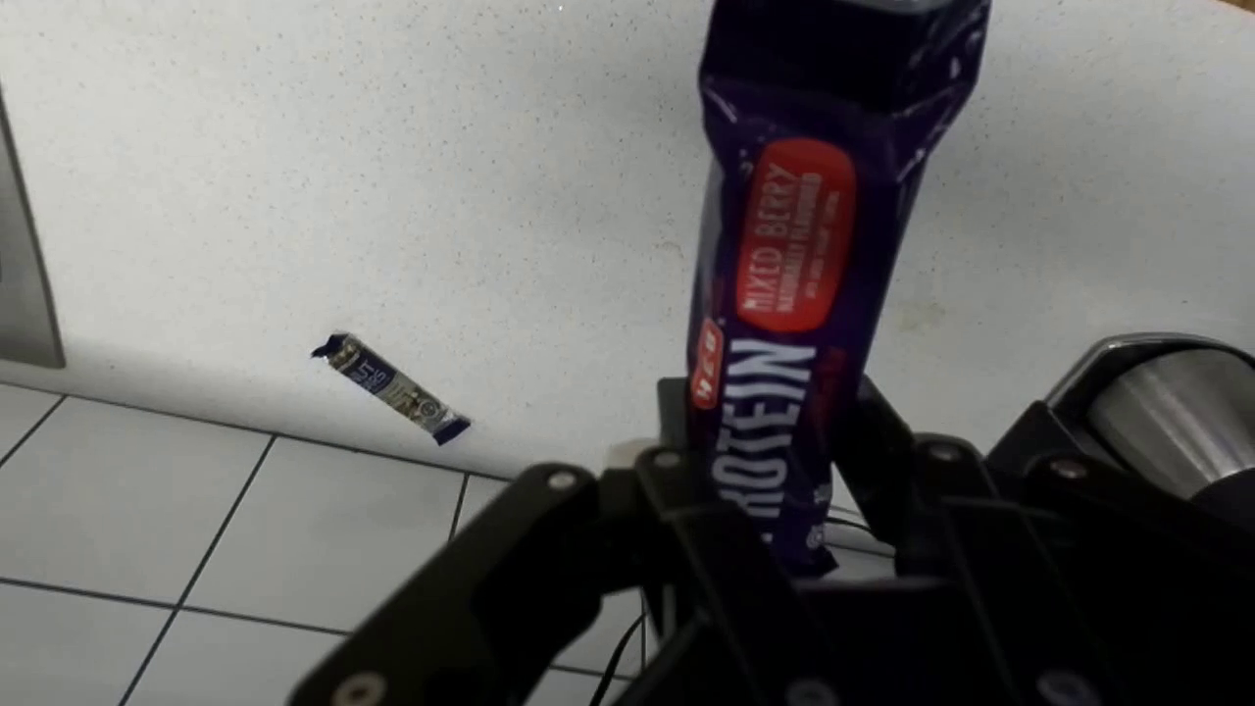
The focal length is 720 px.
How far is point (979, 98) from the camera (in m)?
0.535
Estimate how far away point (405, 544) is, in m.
0.697
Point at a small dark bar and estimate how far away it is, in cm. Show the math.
Location: (392, 388)
Edges: (327, 341), (458, 434)
Size in pixels = sqrt((458 - 327)**2 + (434 - 341)**2) = 161 px
True size ~ 16.1 cm
Distance from the camera = focal length * true size / size in pixels = 720 * 16.1 / 161 = 72.0 cm
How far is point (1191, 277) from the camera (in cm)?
63.1
